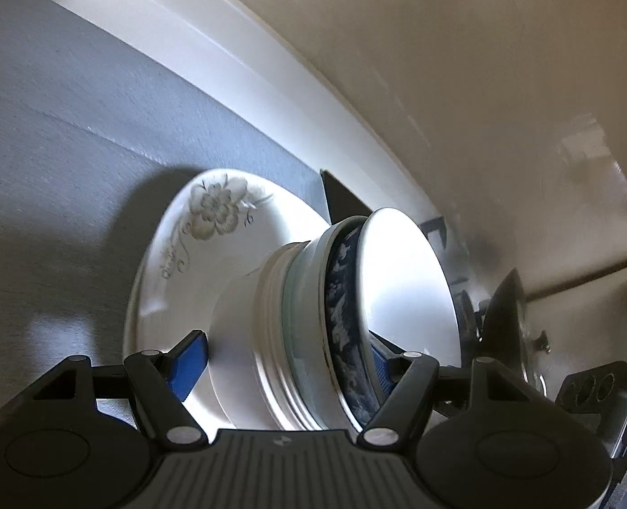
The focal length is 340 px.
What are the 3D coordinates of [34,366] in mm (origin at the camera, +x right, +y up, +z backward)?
(-135, -56, -114)

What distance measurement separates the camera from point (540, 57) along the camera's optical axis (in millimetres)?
373

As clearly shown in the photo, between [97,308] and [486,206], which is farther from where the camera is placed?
[486,206]

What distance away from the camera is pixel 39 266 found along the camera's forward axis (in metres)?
0.131

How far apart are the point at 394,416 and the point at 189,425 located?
45 millimetres

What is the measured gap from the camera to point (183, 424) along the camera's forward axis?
0.202 feet

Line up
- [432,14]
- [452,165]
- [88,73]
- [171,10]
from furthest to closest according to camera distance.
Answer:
[452,165] > [432,14] > [171,10] > [88,73]

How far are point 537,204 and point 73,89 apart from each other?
0.802m

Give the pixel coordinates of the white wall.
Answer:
(213, 68)

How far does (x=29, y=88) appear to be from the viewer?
13.7 cm

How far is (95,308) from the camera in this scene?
0.497 ft

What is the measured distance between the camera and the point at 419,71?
1.462 ft

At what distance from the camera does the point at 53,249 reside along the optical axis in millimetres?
139

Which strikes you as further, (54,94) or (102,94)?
(102,94)

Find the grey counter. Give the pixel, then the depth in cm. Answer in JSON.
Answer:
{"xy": [37, 145], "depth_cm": 14.0}

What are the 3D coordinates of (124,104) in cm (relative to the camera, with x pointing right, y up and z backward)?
(-13.6, 11.1, -19.9)

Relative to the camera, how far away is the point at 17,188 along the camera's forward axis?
0.416 feet

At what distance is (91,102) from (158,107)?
58mm

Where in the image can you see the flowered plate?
(186,244)

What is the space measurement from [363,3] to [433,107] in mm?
211
